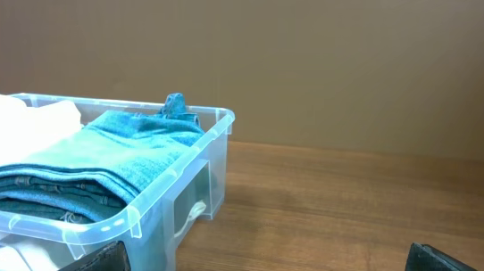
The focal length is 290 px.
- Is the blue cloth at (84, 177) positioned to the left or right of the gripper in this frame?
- left
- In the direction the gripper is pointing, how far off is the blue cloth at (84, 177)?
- roughly 14 cm
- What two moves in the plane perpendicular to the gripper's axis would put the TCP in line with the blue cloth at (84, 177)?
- left by 16 cm; down by 5 cm
